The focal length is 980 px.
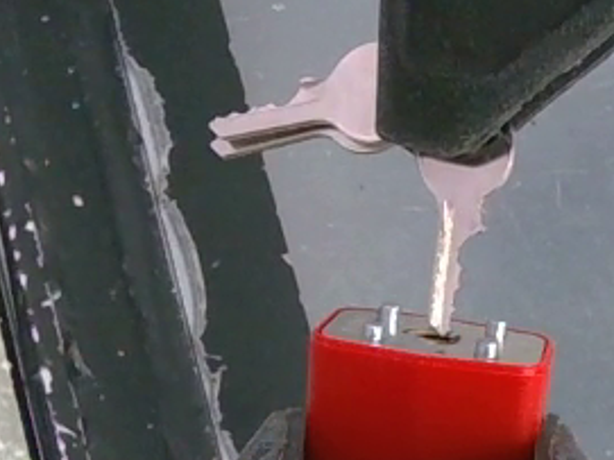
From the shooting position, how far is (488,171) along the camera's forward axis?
0.13 meters

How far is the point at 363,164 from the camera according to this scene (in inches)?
19.42

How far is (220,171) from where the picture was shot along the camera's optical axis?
1.498 ft

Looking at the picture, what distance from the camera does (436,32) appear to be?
4.85 inches

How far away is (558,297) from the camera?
0.52 metres

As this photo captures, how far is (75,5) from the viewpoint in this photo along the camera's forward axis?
1.497ft

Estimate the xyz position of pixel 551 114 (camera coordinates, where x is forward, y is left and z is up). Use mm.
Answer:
(567, -144, 68)

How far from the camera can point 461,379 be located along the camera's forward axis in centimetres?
12.7

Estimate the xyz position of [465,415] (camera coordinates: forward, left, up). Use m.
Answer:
(0.127, -0.021, -0.025)

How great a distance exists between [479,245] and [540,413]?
0.39 m

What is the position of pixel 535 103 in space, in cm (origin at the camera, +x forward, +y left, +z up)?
(12.8, -3.0, 1.7)

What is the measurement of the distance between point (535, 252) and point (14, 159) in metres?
0.27

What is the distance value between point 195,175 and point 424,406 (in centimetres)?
33.1

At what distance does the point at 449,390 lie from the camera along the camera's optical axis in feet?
0.42

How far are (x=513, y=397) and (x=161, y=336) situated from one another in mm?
309

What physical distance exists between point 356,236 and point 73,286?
13.5 centimetres

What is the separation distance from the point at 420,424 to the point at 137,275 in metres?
0.31

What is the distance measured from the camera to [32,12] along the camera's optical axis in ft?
1.47
